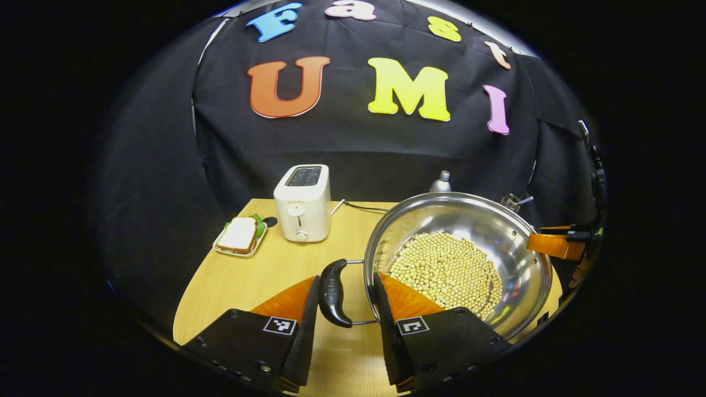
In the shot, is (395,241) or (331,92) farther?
(331,92)

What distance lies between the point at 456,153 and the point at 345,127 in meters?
0.480

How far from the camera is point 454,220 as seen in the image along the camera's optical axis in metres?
0.230

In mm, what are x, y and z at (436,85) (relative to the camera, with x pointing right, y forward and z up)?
(339, 496, 534)

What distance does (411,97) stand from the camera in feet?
1.738

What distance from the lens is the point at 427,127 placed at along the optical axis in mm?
588

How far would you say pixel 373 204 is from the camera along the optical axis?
1.974 ft

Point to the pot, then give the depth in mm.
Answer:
(458, 259), 203 mm

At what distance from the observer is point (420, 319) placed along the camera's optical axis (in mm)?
68

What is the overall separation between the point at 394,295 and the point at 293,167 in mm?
479

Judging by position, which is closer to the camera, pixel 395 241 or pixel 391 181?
pixel 395 241

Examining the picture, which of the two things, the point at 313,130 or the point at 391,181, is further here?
the point at 391,181

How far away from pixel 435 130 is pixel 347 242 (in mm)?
581

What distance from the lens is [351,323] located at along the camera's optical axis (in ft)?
0.318

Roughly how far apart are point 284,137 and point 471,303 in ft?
2.267

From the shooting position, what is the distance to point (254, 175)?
1.969 feet

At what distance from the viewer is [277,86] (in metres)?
0.444

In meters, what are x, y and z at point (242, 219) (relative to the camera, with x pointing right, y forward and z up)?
(-0.300, 0.415, -0.053)
